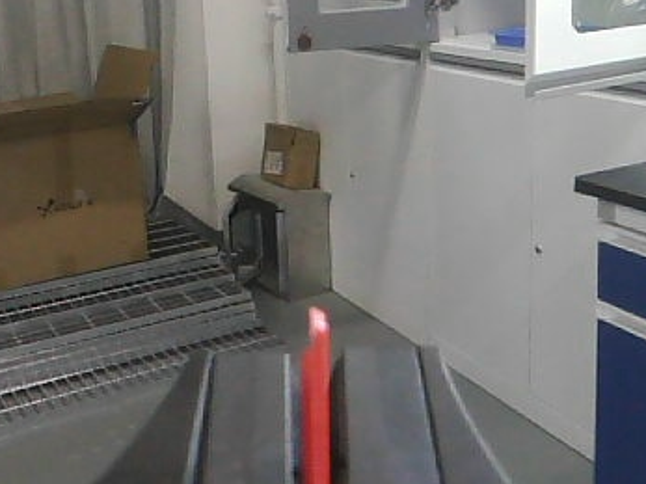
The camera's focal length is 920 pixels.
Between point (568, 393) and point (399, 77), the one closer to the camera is point (568, 393).
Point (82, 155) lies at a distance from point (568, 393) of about 146 centimetres.
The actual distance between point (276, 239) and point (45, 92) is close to 94 centimetres.
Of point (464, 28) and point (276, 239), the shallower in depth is point (464, 28).
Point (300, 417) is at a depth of 10 centimetres.
